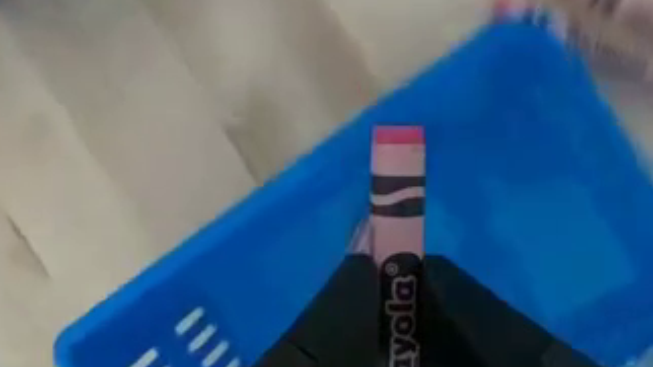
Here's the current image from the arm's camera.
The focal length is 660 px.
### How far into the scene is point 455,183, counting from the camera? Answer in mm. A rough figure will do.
191mm

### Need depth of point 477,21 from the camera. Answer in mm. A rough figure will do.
180mm

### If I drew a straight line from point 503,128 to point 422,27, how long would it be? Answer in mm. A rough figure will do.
37mm

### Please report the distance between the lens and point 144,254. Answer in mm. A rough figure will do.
229mm

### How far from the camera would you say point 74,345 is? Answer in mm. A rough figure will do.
170mm

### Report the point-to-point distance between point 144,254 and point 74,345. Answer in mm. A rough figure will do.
62mm

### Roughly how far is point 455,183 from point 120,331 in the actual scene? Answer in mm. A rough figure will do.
101mm

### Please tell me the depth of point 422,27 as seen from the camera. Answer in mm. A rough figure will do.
184mm

